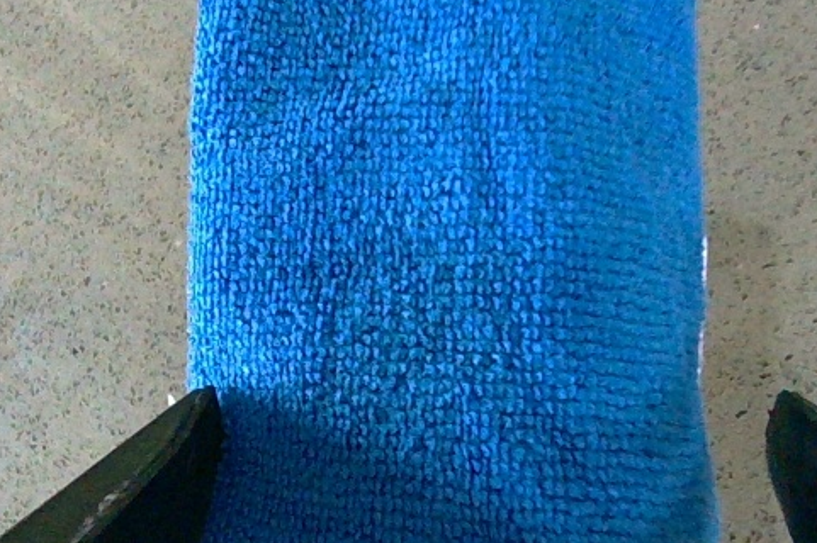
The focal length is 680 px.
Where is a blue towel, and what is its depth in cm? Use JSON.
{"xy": [442, 280], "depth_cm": 9.2}
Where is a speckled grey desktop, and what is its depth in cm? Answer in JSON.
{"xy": [34, 197], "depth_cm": 32.6}
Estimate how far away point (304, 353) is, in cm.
9.5
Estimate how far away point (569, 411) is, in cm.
8.6
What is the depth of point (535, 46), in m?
0.097
